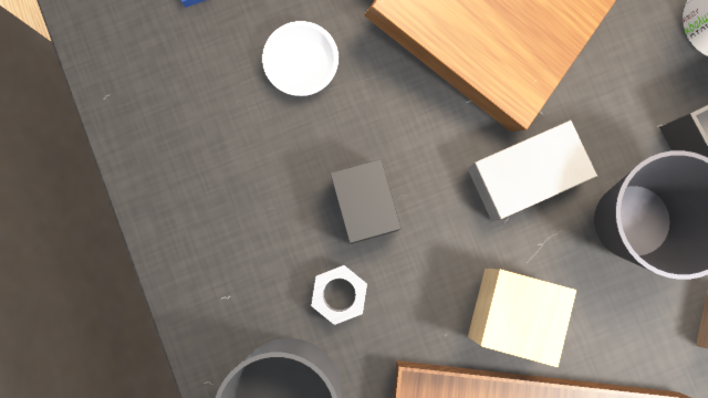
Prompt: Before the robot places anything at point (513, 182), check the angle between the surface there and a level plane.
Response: Approximately 0°.

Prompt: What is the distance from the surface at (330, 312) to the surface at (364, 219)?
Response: Approximately 7.5 cm.

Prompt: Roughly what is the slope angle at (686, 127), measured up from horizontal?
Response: Approximately 90°.

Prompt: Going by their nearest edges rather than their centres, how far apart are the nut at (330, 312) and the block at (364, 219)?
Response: Approximately 1.7 cm.

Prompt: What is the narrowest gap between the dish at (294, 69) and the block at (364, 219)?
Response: Approximately 6.8 cm.

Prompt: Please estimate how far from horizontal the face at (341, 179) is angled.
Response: Approximately 0°.

